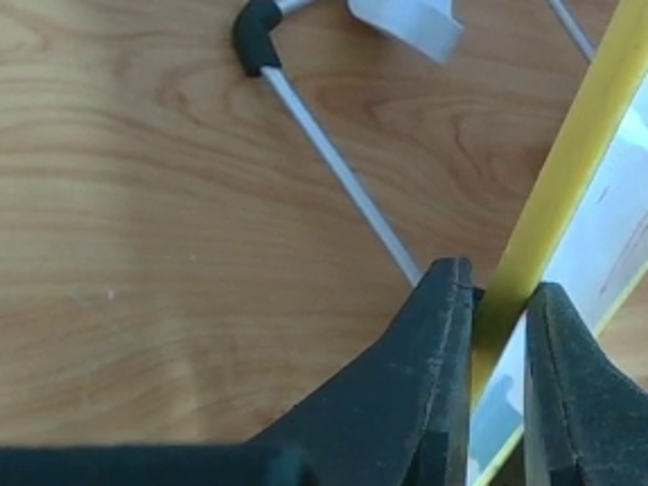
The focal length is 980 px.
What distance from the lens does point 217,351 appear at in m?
0.266

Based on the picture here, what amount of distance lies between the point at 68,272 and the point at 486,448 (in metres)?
0.115

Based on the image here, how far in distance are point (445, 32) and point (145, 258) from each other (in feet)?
0.418

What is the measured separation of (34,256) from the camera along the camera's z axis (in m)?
0.242

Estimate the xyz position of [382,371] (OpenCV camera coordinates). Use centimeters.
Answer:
(0.6, 1.3, 10.1)

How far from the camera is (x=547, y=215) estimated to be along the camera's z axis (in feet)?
0.418

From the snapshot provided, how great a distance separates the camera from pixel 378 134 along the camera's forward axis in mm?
321

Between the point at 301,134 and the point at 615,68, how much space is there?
193 millimetres

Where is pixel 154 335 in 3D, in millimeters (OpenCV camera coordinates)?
(-40, 22, 255)

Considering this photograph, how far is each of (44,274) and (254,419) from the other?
2.60 inches

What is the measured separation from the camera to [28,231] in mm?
242

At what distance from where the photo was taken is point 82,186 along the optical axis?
0.252 meters

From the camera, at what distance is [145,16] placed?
27.5cm

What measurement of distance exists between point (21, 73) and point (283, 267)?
86 millimetres

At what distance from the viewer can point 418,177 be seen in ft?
1.079

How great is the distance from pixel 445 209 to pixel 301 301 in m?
0.073

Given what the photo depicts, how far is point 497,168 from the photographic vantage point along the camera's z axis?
35.7cm

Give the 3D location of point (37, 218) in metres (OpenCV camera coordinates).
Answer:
(-0.065, -0.006, 0.244)
